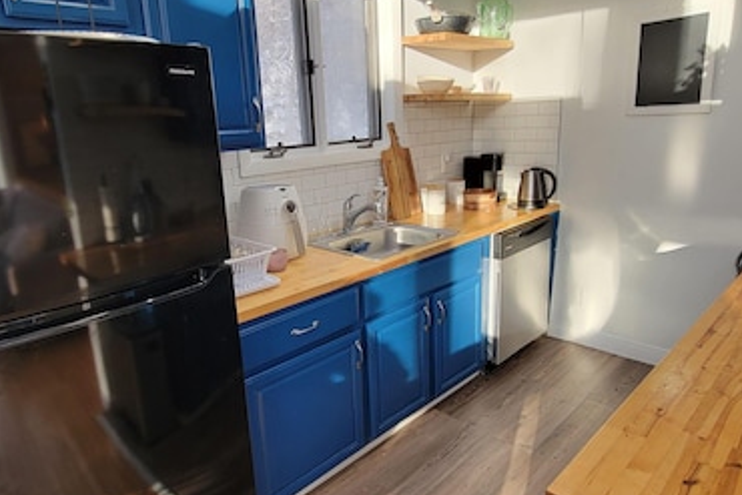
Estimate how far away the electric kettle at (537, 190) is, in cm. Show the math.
Edges: (537, 166), (537, 209)
Actual span ≈ 25.5 cm
Span in the image = 209 − 166 = 43 px
Focal length ≈ 530 px
Depth = focal length × actual span / span in the image = 530 × 25.5 / 43 = 314.3 cm
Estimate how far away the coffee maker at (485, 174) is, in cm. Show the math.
Edges: (462, 168), (501, 168)
Actual span ≈ 24.5 cm
Span in the image = 501 − 462 = 39 px
Depth = focal length × actual span / span in the image = 530 × 24.5 / 39 = 332.9 cm
